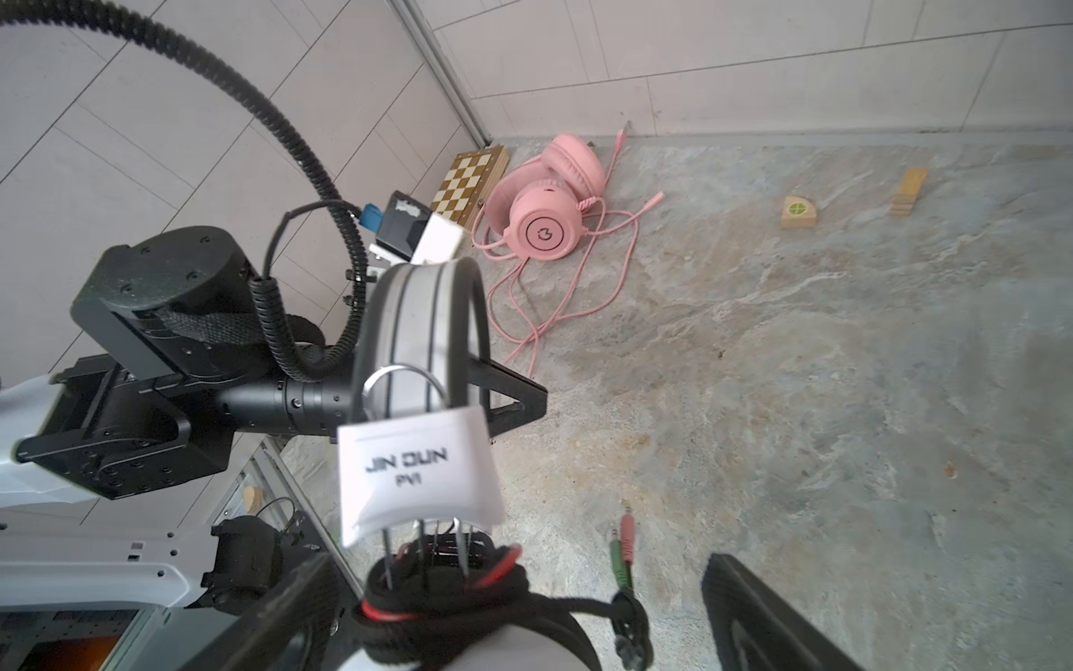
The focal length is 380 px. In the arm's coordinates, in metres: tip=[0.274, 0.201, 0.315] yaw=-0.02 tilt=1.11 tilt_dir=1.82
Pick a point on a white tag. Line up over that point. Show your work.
White tag: at (418, 469)
Spot straight below the gripper: (678, 608)
Error right in the image: about -0.024 m
Error up in the image: about 0.027 m
Image right, in the arm's axes = (cos(yaw), sin(yaw)) = (cos(-0.02), sin(-0.02)) = (1.000, -0.020)
Image up, in the arm's axes = (-sin(yaw), cos(yaw)) = (0.020, 1.000)
Move = error right * image right + error up * image up = -0.024 * (1.000, -0.020) + 0.027 * (0.020, 1.000) = (-0.023, 0.027) m
Goal = tip + move = (0.274, 0.201) + (-0.023, 0.027) = (0.251, 0.228) m
Distance to move = sqrt((-0.023)^2 + 0.027^2) = 0.035 m
Lined up already (within 0.02 m)? 0.035 >= 0.02, so no
